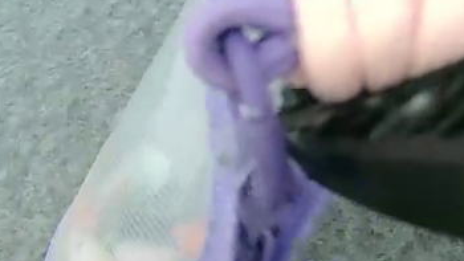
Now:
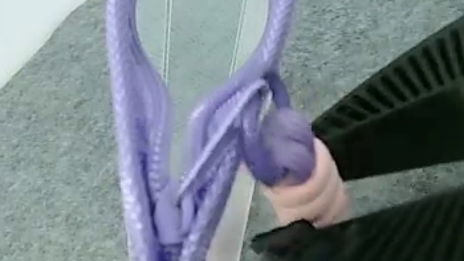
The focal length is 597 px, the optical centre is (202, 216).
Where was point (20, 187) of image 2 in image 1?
out of view
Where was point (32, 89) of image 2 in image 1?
out of view
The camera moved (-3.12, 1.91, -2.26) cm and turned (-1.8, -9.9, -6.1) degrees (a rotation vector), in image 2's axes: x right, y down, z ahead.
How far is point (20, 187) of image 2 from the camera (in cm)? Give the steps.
Match in image 1: out of view, so can't triangulate
Depth by eye ~ 41.9 cm
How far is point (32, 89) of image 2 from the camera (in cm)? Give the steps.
Match in image 1: out of view, so can't triangulate
Depth by eye ~ 48.6 cm
